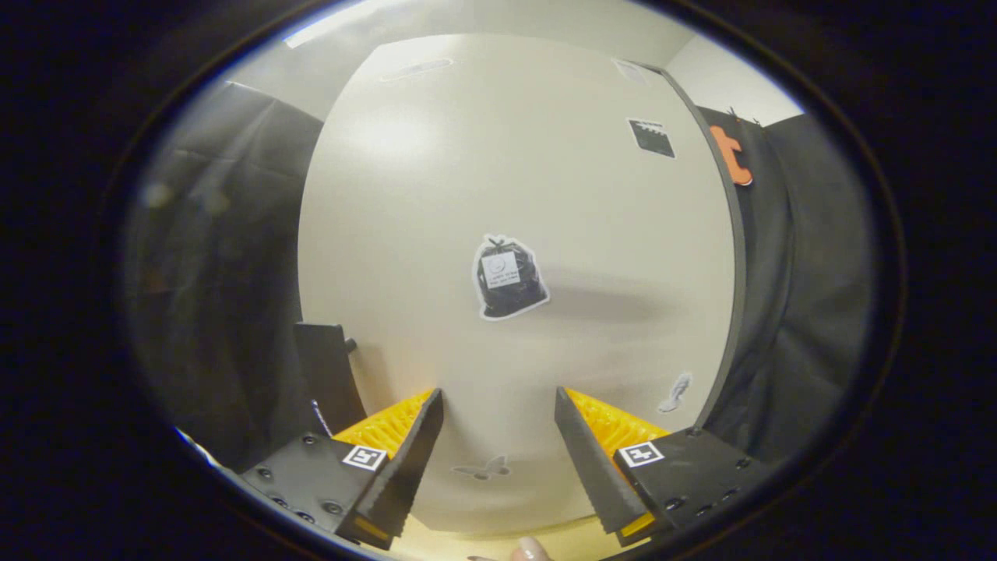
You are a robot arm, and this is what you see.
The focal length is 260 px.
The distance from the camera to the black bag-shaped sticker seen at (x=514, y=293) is 13.2 centimeters.
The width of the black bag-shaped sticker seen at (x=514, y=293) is 3.3 centimeters.
